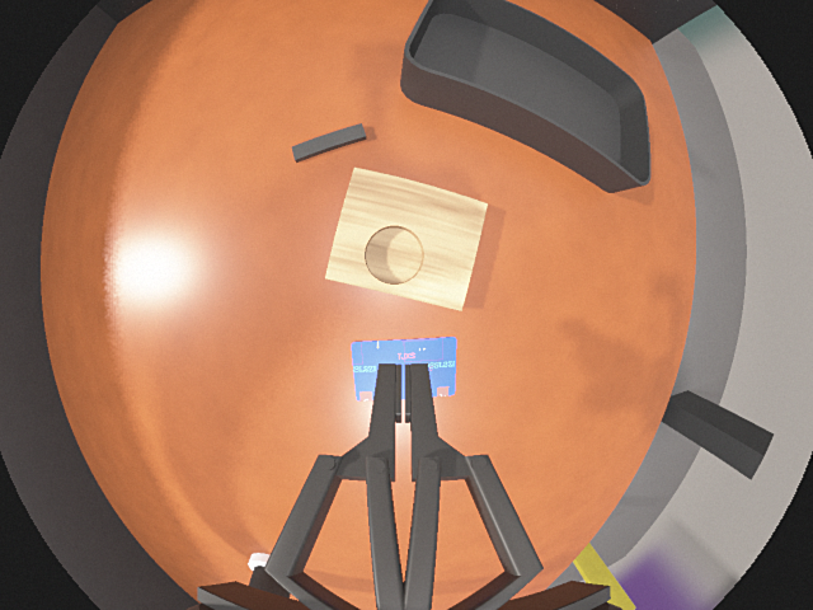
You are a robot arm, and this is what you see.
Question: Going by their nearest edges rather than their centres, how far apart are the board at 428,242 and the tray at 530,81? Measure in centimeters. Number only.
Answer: 7.7

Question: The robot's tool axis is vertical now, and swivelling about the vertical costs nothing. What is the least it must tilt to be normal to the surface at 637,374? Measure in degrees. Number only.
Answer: 0

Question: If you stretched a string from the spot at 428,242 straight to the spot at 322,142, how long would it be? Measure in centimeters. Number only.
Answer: 11.8

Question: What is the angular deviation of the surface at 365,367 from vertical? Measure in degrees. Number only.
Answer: 90

